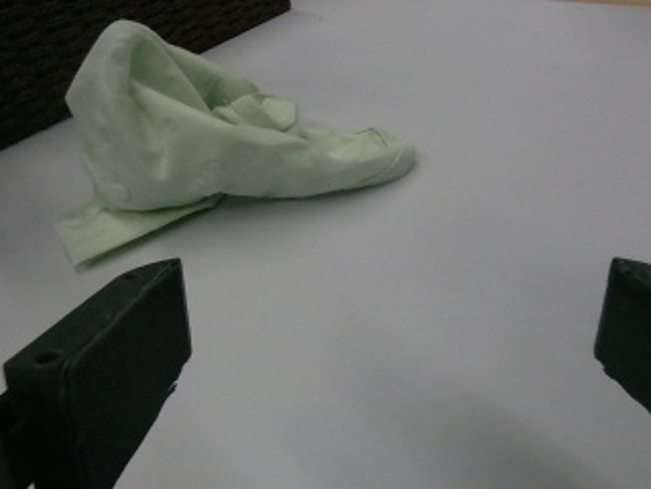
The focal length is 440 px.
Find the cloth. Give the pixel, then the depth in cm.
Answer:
(216, 143), 20.5 cm
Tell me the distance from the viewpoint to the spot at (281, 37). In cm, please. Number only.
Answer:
44.1
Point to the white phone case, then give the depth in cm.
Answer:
No white phone case in view.
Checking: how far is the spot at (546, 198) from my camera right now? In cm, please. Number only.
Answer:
19.2
